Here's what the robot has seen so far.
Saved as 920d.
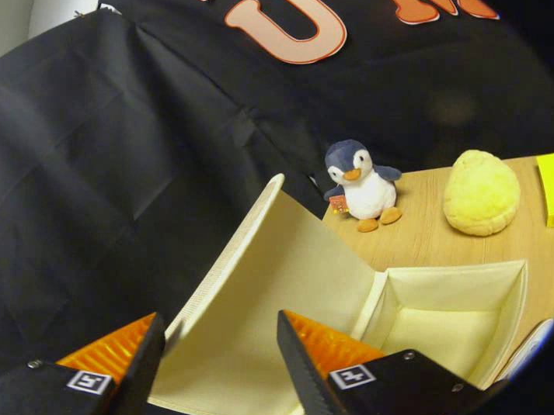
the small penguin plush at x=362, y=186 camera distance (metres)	0.53
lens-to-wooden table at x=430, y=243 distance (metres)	0.44
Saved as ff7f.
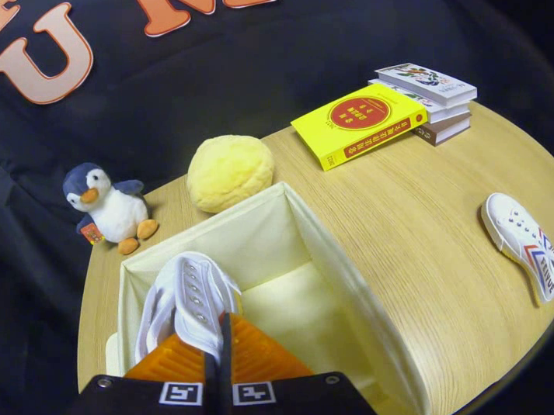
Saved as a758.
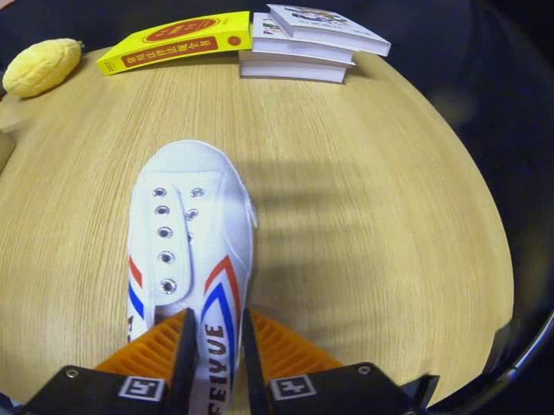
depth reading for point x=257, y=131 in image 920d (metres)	0.92
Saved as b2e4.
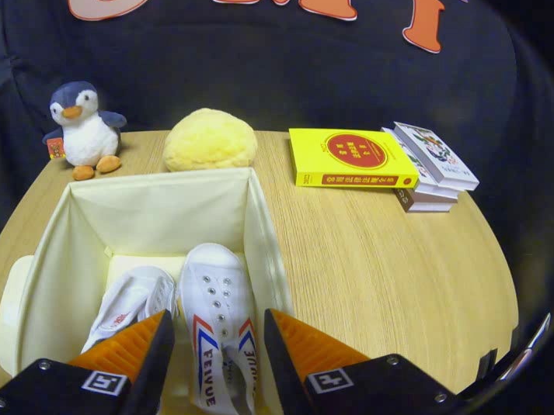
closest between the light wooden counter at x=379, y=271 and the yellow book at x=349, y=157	light wooden counter
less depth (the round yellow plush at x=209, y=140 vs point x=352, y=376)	point x=352, y=376
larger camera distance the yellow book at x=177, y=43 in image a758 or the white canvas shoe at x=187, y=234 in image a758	yellow book
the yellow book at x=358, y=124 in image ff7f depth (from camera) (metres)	0.46
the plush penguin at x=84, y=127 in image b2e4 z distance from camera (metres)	0.36
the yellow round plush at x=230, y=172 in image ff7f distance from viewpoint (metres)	0.39
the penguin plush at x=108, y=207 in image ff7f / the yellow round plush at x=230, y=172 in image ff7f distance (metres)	0.27
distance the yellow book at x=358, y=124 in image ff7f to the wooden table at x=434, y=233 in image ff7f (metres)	0.27
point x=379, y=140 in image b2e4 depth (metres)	0.54
